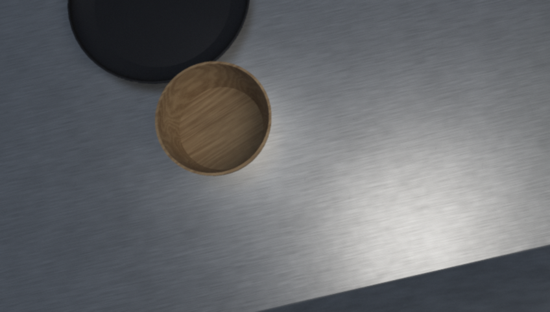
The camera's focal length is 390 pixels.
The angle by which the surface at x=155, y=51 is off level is 0 degrees.
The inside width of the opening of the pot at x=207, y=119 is 129 mm.
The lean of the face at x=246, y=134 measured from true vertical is 90 degrees.
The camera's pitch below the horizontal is 80 degrees.
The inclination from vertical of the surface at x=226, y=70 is 8 degrees.
